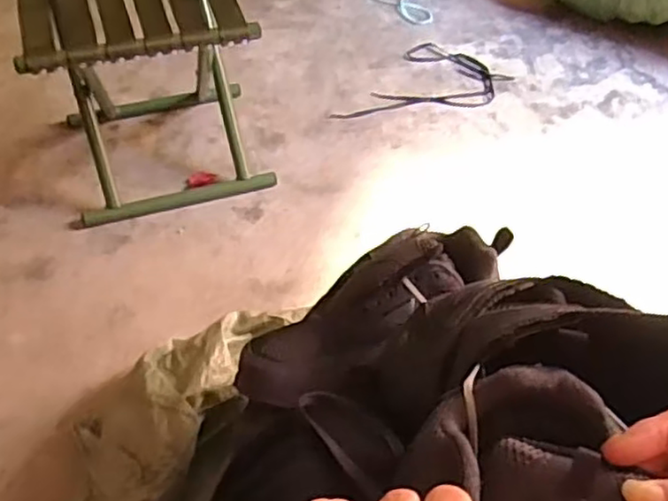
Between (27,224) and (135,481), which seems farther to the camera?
(27,224)

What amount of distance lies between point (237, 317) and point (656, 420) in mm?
585

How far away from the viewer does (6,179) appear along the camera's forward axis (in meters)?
1.172

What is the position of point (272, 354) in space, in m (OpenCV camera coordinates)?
(-0.049, 0.085, 0.560)

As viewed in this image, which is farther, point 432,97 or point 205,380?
point 432,97

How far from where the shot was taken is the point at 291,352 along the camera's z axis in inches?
21.92

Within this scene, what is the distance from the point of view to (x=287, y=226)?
1.097 meters

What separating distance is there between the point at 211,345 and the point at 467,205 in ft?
1.812

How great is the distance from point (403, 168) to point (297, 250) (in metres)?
0.263

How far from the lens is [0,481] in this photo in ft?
2.776

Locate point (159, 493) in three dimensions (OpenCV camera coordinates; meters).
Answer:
(-0.181, 0.255, 0.730)

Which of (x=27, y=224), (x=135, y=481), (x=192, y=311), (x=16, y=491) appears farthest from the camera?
(x=27, y=224)

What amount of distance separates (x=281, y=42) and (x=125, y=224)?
1.813ft

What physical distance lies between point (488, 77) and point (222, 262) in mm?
672

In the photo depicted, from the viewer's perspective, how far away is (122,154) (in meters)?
1.197

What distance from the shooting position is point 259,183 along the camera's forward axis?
3.748 feet

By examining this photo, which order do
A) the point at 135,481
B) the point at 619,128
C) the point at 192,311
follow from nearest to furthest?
the point at 135,481 → the point at 192,311 → the point at 619,128

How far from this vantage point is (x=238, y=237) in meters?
1.081

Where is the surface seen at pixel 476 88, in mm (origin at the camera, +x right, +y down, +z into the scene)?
(281, -317, 1332)

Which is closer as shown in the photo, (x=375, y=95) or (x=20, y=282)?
(x=20, y=282)

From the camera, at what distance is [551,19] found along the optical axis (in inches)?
58.61

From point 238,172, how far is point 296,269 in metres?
0.209

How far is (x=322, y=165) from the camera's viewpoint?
3.938 feet
